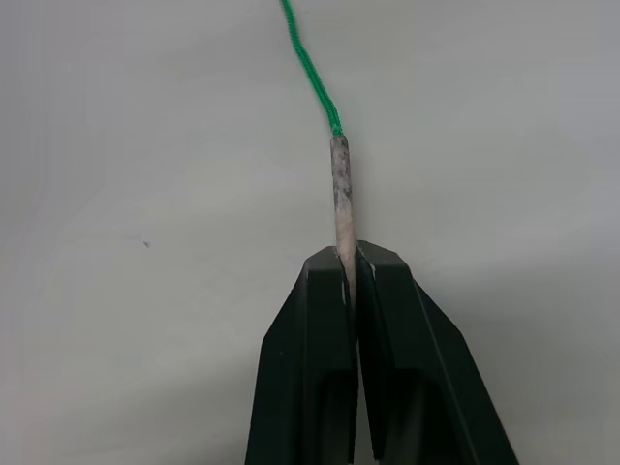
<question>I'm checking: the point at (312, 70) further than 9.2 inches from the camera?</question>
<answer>No</answer>
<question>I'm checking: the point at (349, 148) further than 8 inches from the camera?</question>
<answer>No</answer>
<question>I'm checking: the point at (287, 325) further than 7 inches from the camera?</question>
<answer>No</answer>
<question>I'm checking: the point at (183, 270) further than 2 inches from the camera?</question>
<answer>Yes</answer>
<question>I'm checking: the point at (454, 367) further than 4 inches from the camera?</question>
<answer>No</answer>
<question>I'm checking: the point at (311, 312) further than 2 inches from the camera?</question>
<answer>Yes</answer>
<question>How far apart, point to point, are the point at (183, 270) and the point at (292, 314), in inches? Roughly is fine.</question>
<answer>Straight line: 2 inches.</answer>
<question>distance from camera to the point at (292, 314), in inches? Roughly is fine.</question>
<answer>Roughly 3 inches from the viewpoint.</answer>
